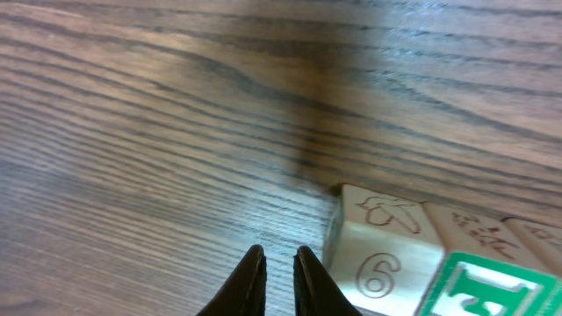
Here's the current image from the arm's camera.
Which way is the cube seen at (383, 247) from the fingertips, left or right, and how far (centimeters)?
3.1 to the right
how much distance between gripper fingers and the green block seen at (485, 286)
In centimeters, please. Number only.
6.2
What vertical jog, in the tool frame, puts the fingertips in line with the cube seen at (383, 247) (centimeters)?
1.2 up
What is the distance between the camera and the cube seen at (383, 247) (centimeters)? Number only.
8.4
